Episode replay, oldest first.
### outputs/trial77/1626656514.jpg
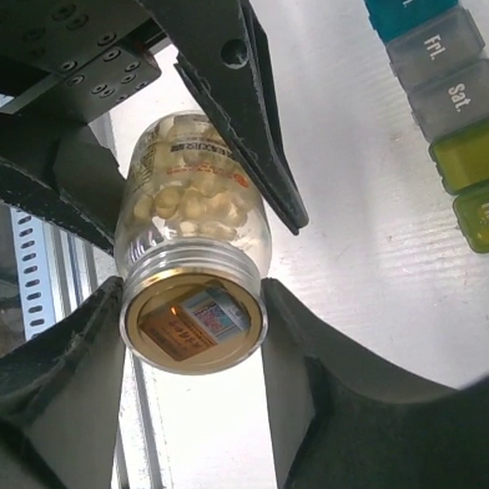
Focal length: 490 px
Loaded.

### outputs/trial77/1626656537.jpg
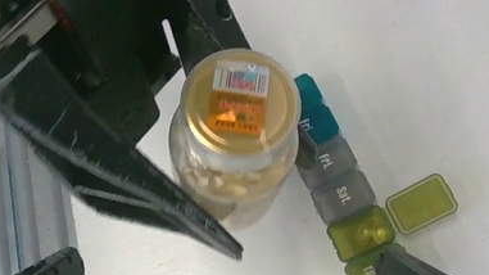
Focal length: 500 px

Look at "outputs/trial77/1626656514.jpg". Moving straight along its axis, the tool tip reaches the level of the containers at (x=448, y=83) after 119 mm.
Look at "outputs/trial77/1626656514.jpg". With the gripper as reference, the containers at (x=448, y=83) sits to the right.
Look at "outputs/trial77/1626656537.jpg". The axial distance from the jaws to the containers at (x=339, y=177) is 153 mm.
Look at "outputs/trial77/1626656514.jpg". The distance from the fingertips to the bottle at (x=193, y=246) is 27 mm.
